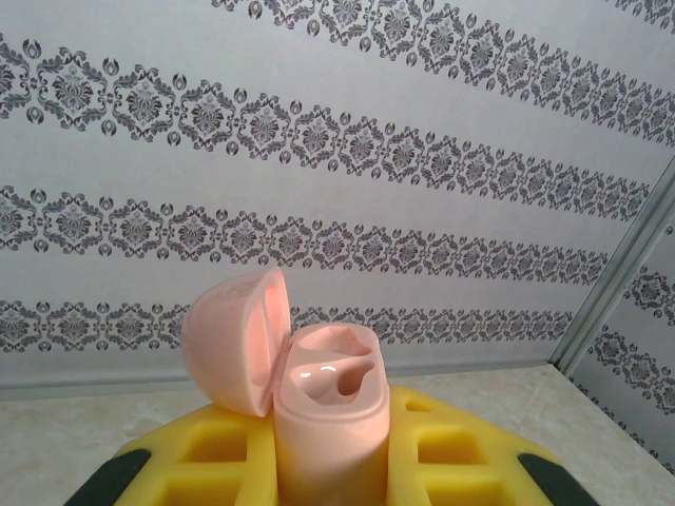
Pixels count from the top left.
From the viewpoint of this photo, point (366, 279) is 23.6in away.
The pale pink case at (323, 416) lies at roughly 2.5in from the camera.
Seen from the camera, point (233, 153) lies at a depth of 17.8in.
